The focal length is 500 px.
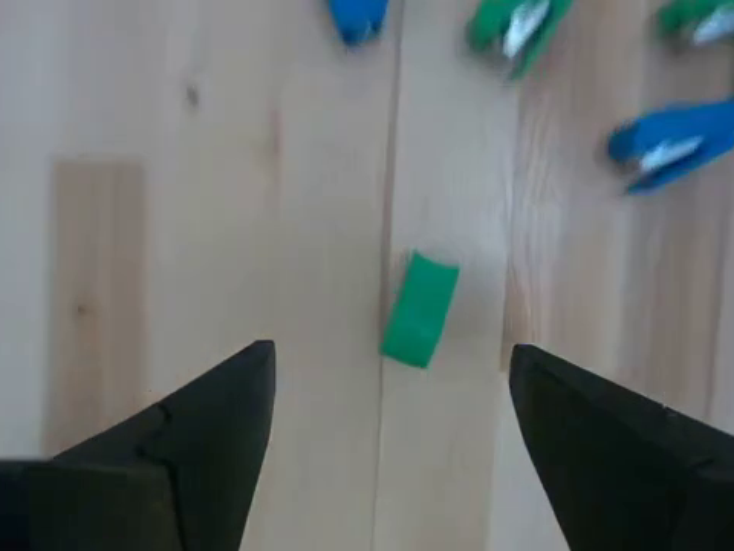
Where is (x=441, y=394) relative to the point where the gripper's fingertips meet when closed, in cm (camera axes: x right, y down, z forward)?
(2.1, 2.6, 7.9)

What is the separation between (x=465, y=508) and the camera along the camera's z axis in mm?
191

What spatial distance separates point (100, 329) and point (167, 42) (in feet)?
0.37

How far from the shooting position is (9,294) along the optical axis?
18.9 cm

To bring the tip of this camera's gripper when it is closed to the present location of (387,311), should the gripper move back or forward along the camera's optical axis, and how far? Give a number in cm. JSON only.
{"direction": "forward", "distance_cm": 7.9}

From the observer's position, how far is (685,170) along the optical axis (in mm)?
170

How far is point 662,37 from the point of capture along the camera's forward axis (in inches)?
7.16

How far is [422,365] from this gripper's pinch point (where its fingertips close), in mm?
63

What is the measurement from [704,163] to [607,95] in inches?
1.58

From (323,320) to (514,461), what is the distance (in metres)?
0.09

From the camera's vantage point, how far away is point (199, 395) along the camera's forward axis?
77mm

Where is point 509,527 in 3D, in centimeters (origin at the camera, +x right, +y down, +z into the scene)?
(5.5, 9.6, 19.1)

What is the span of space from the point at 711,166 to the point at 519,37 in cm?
8.6

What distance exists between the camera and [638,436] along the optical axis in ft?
0.22

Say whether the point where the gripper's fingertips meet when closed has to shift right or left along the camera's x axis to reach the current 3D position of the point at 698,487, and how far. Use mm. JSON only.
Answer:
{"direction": "right", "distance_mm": 31}

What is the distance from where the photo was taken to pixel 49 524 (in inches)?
1.45

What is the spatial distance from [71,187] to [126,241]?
30 millimetres

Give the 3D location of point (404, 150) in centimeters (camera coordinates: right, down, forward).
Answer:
(1.4, -4.6, 18.5)

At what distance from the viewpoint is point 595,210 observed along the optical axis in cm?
18.5

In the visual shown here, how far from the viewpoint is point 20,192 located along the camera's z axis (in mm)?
187

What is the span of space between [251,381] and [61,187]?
15.2 centimetres

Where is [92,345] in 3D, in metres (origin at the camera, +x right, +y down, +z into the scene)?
(-0.108, 0.027, 0.190)
